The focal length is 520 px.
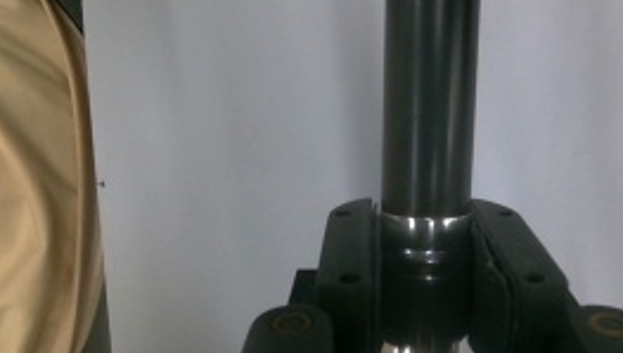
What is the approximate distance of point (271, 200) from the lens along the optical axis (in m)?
0.187

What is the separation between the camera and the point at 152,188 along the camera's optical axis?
19.8cm

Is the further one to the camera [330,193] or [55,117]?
[55,117]

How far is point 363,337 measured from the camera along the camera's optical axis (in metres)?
0.067

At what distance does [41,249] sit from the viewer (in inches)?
9.21

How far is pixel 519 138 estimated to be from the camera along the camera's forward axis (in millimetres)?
169

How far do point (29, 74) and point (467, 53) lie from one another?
24.5cm

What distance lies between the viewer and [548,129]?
0.167 m

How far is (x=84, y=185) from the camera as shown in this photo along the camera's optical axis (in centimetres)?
25.3

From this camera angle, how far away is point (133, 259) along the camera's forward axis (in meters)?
0.198

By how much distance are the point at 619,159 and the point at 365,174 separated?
0.280 feet

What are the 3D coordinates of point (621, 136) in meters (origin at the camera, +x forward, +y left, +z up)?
(0.161, -0.103, 0.014)

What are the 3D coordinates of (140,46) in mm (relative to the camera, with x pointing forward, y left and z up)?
(204, 63, 48)

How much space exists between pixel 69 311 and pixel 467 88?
0.228 metres

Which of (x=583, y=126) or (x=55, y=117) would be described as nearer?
(x=583, y=126)

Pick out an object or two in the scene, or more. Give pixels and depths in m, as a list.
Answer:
- silver collar [422,238]: 0.078 m

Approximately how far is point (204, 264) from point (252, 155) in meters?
0.043

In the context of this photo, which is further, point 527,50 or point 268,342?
point 527,50
